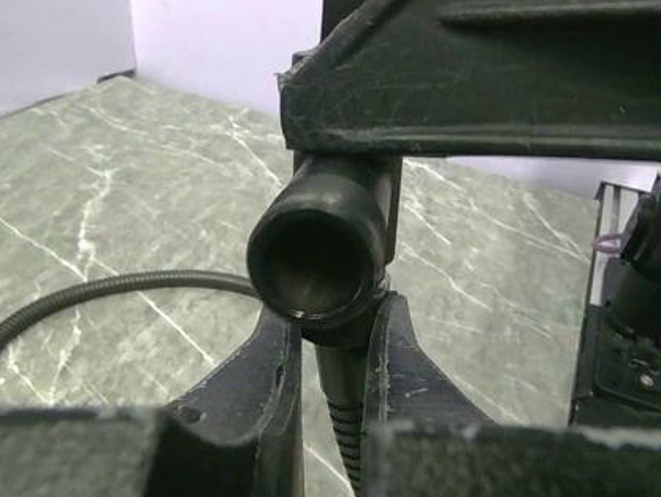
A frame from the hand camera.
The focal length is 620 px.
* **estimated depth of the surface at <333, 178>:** 9.8cm.
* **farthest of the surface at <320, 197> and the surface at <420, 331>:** The surface at <420, 331>.
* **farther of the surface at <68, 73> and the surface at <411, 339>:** The surface at <68, 73>.
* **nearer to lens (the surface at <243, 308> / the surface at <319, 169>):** The surface at <319, 169>.
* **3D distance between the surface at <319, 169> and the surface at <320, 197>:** 1.7cm.
